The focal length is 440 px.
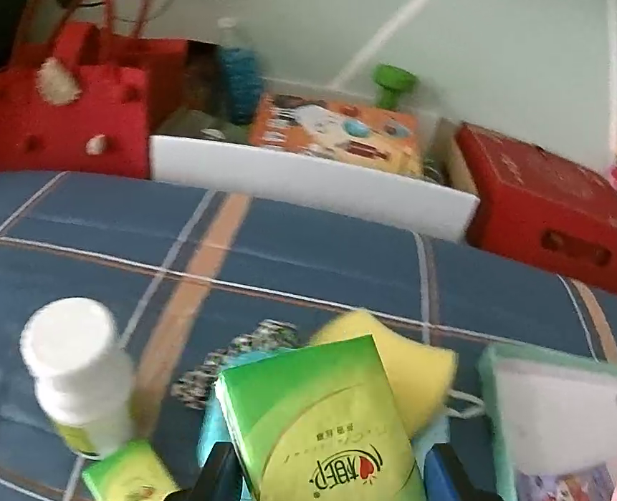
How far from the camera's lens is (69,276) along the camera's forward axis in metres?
0.35

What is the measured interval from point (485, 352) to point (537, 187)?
0.36 m

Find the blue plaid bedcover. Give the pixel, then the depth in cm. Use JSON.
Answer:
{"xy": [8, 293], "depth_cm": 32.2}

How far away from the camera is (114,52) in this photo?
47.2 cm

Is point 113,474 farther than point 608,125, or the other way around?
point 608,125

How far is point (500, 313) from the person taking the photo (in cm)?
40.8

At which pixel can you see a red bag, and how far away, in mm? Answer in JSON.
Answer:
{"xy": [67, 113], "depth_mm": 506}

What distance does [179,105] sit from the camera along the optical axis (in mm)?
596

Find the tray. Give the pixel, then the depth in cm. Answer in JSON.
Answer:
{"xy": [488, 365], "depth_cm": 31.7}

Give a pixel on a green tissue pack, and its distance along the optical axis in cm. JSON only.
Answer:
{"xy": [331, 450], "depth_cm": 10.3}

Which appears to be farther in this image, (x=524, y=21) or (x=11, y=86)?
(x=524, y=21)

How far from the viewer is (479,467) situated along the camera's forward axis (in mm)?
269

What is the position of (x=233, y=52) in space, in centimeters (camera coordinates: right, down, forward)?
(-12.4, -33.7, 68.1)

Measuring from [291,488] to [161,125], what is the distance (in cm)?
53.4

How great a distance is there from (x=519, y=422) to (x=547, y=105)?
65.6cm

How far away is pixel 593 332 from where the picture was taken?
41.6 centimetres

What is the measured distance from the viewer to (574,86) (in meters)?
0.68

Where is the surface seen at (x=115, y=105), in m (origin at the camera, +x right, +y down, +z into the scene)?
(-0.237, -0.191, 0.495)

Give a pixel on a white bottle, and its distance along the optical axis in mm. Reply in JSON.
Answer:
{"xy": [80, 378], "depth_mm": 186}

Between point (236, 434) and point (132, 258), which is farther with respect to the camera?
point (132, 258)

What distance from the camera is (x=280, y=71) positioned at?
0.75m

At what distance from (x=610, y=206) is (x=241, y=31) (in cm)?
69.6
